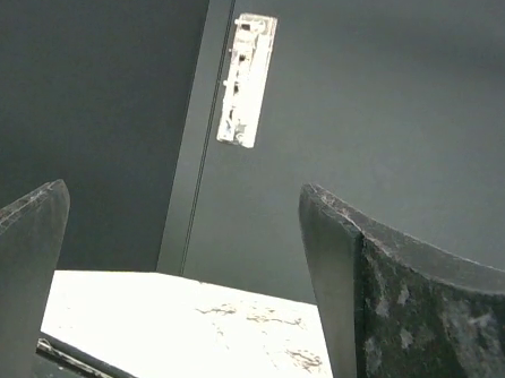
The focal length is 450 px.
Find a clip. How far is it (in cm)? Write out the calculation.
Pixel: (244, 78)
Endpoints: (233, 142), (257, 15)
Apparent size = sqrt((257 - 233)^2 + (142 - 15)^2) = 129 px
Real size: about 10.0 cm
Distance = focal length * real size / apparent size = 450 * 10.0 / 129 = 34.9 cm
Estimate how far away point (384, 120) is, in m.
0.331
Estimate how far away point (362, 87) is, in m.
0.334
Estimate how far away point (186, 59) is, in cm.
32.4
